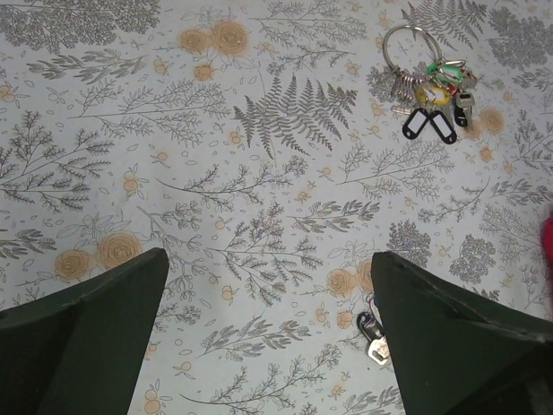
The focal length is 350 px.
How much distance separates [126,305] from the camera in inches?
4.28

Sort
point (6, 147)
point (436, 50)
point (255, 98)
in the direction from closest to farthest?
1. point (6, 147)
2. point (255, 98)
3. point (436, 50)

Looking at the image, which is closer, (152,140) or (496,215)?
(152,140)

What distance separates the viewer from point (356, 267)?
0.378 meters

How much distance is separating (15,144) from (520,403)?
0.393m

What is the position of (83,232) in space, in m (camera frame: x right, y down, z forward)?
(-0.176, 0.023, 0.316)

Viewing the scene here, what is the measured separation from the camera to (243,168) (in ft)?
1.212

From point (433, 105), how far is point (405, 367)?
1.381ft

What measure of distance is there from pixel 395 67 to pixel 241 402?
0.429 metres

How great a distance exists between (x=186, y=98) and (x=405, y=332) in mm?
330

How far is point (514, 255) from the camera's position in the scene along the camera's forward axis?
0.437 m

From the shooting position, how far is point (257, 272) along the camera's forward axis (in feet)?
1.148

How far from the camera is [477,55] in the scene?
1.629ft

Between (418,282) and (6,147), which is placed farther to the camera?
(6,147)

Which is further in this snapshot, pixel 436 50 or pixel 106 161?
pixel 436 50

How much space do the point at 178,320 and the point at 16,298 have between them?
0.449 ft

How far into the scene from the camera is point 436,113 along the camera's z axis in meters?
0.448

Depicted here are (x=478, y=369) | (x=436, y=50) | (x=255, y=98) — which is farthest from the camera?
(x=436, y=50)

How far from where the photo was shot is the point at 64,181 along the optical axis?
1.054 ft

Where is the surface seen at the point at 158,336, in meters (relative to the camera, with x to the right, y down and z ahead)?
(-0.108, 0.118, 0.313)

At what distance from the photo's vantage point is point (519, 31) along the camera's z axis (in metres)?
0.531

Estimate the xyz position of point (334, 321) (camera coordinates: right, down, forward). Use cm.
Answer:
(6.0, 11.8, 35.9)

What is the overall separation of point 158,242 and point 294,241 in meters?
0.136
